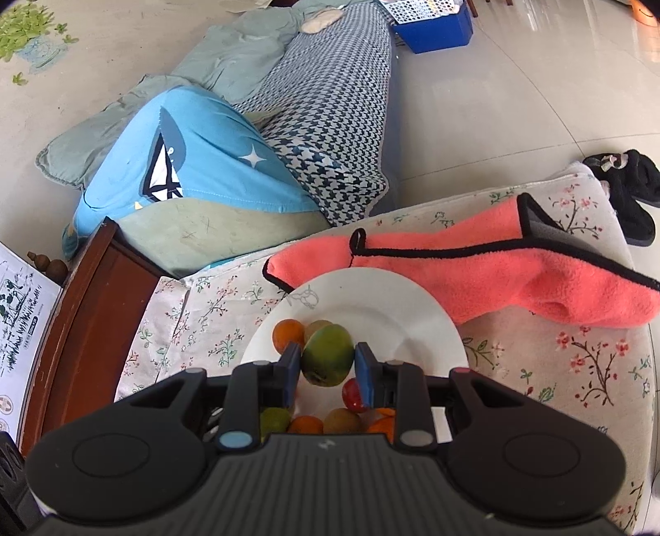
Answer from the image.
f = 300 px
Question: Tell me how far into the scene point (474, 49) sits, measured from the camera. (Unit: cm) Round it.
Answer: About 99 cm

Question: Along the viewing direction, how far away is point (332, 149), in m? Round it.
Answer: About 0.45 m

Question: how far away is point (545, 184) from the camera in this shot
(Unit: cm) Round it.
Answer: About 21 cm

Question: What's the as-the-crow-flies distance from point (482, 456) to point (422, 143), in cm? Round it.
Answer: About 94 cm

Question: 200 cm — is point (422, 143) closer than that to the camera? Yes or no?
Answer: Yes

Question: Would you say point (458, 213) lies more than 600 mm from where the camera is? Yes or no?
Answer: No

